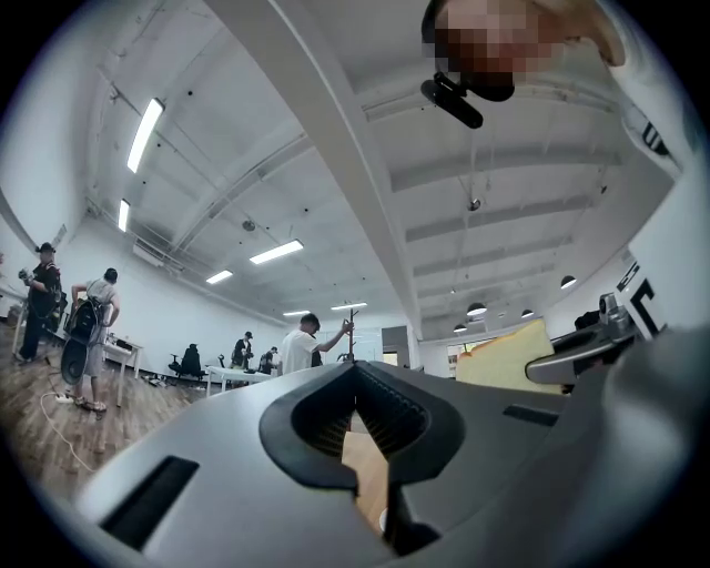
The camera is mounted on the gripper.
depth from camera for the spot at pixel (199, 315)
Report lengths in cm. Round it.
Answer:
425 centimetres
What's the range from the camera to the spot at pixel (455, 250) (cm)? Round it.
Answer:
419 centimetres
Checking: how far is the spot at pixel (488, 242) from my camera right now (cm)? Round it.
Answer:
382 centimetres
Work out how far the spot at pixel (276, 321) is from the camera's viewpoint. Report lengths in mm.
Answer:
6756 millimetres
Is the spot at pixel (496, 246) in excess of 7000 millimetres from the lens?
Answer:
no
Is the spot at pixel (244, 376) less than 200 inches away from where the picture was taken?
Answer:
yes
